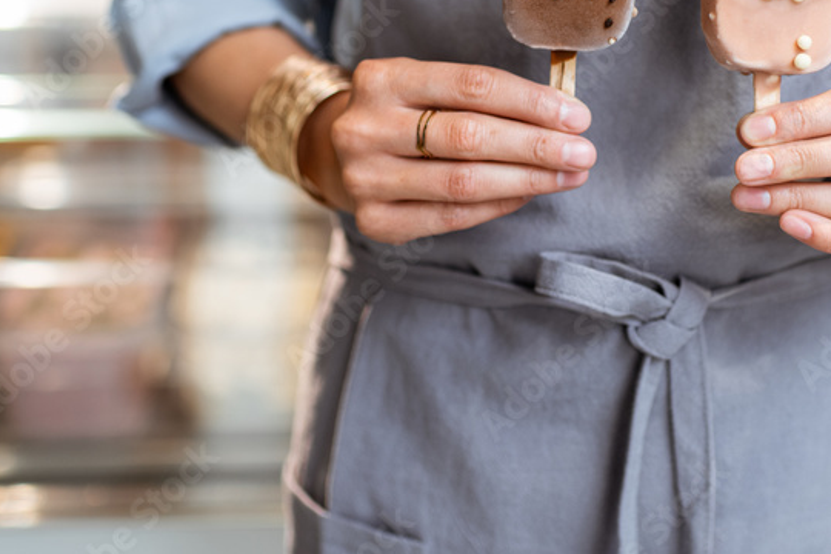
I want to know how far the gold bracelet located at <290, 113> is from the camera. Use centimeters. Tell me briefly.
The gold bracelet located at <290, 113> sits about 77.6 cm away.
